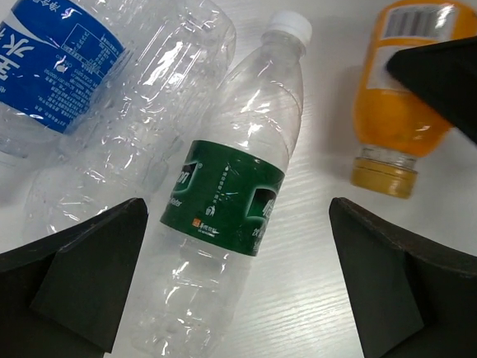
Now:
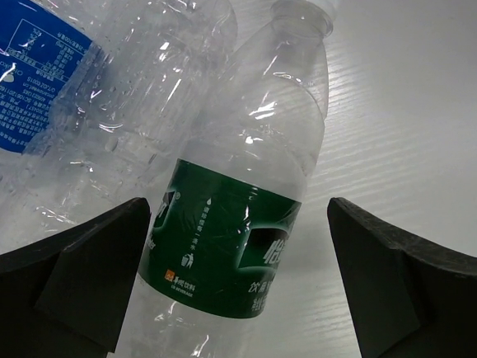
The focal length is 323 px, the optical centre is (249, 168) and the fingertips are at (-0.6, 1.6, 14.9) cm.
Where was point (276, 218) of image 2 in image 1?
[271, 182]
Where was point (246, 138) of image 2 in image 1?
[251, 124]
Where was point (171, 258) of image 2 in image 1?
[197, 210]
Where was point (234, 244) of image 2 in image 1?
[244, 199]
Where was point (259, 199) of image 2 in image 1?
[261, 167]
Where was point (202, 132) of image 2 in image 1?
[216, 120]
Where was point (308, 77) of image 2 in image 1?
[291, 85]
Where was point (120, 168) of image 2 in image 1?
[153, 145]
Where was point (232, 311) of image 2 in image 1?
[242, 248]
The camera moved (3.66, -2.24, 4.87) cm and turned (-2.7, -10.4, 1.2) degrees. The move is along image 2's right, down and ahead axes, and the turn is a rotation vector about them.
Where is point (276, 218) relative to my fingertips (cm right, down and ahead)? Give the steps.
In image 1: (271, 182)
Lens distortion: small
Corrected for the turn = (271, 182) rotated by (2.7, 10.4, -1.2) degrees = (331, 166)
Shift in x = 331 - 276 = 55 px
Pixels from centre = 331 - 249 = 82 px
Depth = (focal length · move right - pixels from centre · move ahead) / shift = (323 · 3.66 - 82 · 4.87) / 55 = (1182.18 - 399.34) / 55 = 782.84 / 55 = 14.2 cm
Right of the camera = (x - centre x) · depth / focal length = (276 - 249) · 14.2 / 323 = 1.2 cm
Down from the camera = (y - centre y) · depth / focal length = (218 - 168) · 14.2 / 323 = 2.2 cm
From the fingertips = (right, down, depth) - fingertips = (1.2, 2.2, 14.2) - (-0.6, 1.6, 14.9) = (1.8, 0.6, -0.7) cm
Between the fingers? yes
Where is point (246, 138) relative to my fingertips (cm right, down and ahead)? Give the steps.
In image 1: (251, 124)
Lens distortion: small
Corrected for the turn = (251, 124) rotated by (2.7, 10.4, -1.2) degrees = (309, 107)
Shift in x = 309 - 246 = 63 px
Pixels from centre = 309 - 249 = 60 px
Depth = (focal length · move right - pixels from centre · move ahead) / shift = (323 · 3.66 - 60 · 4.87) / 63 = (1182.18 - 292.2) / 63 = 889.98 / 63 = 14.1 cm
Right of the camera = (x - centre x) · depth / focal length = (246 - 249) · 14.1 / 323 = -0.1 cm
Down from the camera = (y - centre y) · depth / focal length = (138 - 168) · 14.1 / 323 = -1.3 cm
From the fingertips = (right, down, depth) - fingertips = (-0.1, -1.3, 14.1) - (-0.6, 1.6, 14.9) = (0.5, -2.9, -0.8) cm
Between the fingers? no
